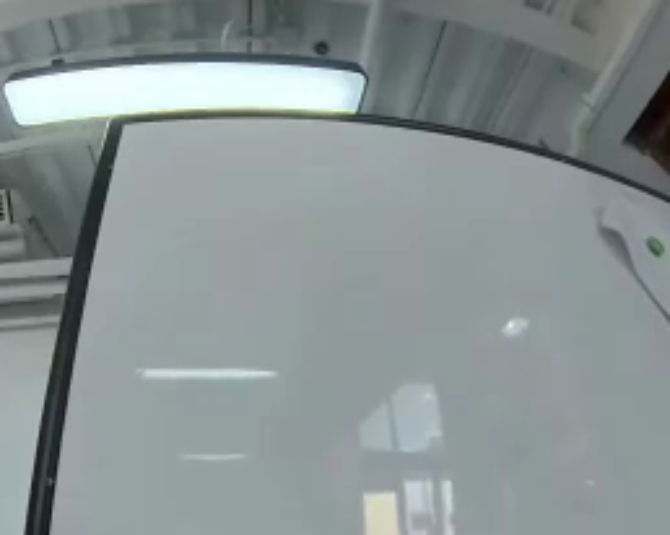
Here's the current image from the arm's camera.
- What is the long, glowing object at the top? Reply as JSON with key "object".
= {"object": "ceiling light"}
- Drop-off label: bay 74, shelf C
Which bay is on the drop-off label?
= bay 74
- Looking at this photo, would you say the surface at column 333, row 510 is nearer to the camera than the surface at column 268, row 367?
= Yes.
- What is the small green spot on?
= the white object at the right edge
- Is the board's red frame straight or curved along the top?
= The frame is black, not red, and it looks curved along the top.
